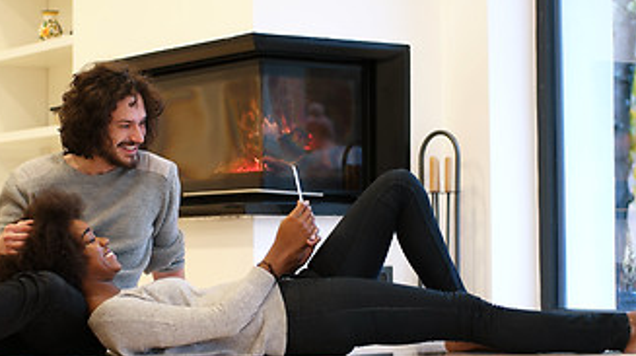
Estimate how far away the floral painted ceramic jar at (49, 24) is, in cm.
646.9
